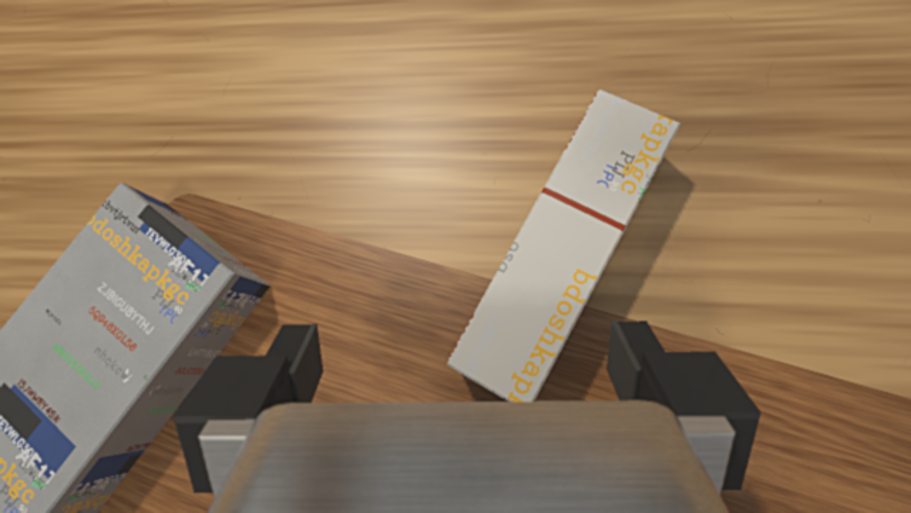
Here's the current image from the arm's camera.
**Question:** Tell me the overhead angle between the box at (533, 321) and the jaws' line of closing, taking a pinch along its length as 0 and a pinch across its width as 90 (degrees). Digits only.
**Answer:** 60

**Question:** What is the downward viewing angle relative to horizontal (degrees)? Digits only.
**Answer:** 75

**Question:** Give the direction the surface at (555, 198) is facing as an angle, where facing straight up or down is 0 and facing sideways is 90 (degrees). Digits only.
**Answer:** 0

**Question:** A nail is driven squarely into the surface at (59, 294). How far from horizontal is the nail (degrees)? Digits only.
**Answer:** 90

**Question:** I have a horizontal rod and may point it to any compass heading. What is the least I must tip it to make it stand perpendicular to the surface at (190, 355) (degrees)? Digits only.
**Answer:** 0

